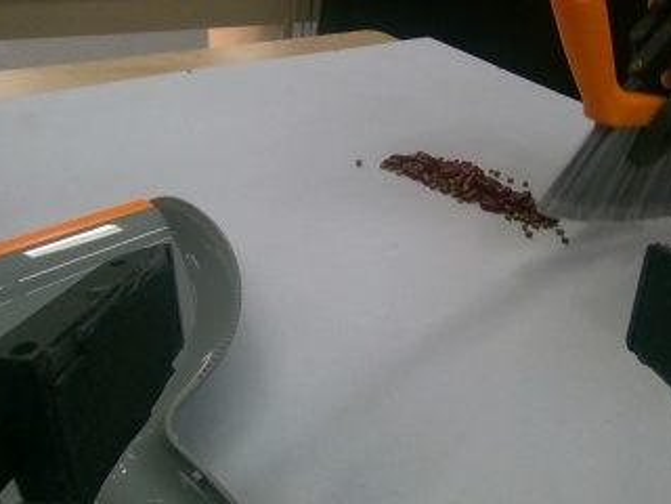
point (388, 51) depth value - 600 mm.
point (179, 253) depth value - 244 mm.
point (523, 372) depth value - 218 mm.
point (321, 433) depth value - 181 mm.
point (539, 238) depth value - 310 mm.
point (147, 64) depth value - 476 mm.
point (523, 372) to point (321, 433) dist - 105 mm.
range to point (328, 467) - 171 mm.
